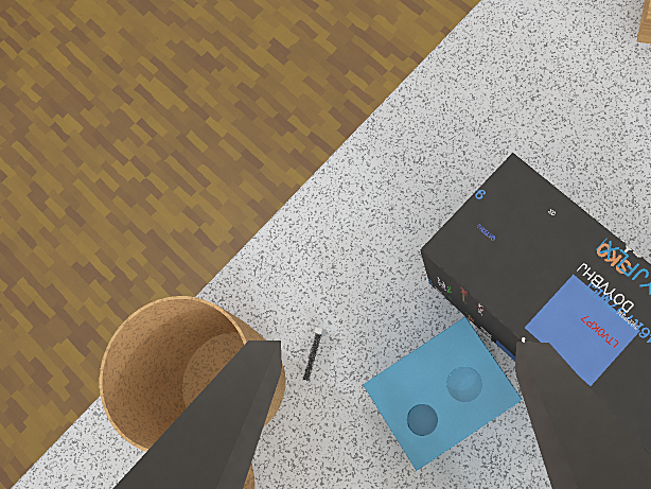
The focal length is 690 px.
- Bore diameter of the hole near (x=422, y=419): 0.7 in
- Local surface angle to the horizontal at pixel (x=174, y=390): 84°
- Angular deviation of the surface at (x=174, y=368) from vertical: 6°
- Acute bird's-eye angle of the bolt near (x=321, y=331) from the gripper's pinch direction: 76°
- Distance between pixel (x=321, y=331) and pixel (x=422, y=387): 3.2 in
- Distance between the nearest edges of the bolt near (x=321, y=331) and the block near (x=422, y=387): 1.5 in
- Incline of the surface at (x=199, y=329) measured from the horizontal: 84°
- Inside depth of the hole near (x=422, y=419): 0.3 in
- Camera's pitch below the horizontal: 71°
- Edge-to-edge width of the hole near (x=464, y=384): 0.7 in
